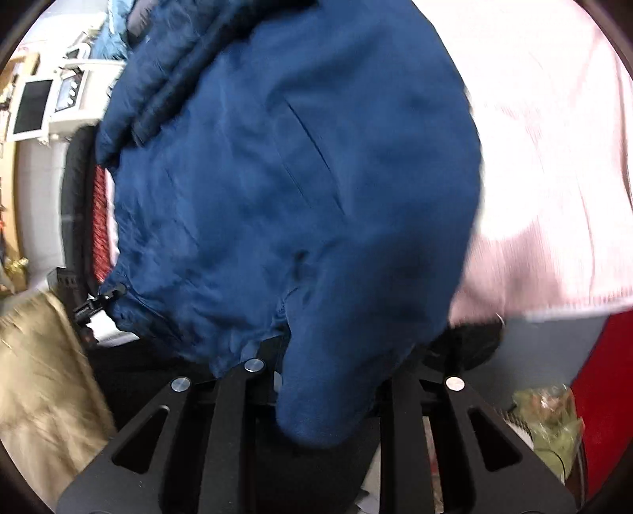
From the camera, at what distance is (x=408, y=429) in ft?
0.170

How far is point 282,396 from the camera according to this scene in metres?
0.073

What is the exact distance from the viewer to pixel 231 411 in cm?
5.9

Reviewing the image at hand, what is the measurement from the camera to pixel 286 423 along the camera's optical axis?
0.071 m

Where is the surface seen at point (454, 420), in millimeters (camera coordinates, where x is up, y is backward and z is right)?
(-47, -52, 41)

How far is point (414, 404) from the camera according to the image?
0.199 ft

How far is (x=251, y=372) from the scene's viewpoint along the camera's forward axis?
0.078 metres

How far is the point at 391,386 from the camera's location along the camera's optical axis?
0.070 meters

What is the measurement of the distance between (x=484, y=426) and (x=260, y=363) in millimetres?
80

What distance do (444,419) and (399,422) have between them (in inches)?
0.74

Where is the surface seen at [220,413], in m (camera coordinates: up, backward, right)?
(-0.045, -0.058, -0.028)

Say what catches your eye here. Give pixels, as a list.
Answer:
- pink sheet (554, 178)
- bag (550, 419)
- black cord toggle (99, 304)

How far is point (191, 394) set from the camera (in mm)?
65
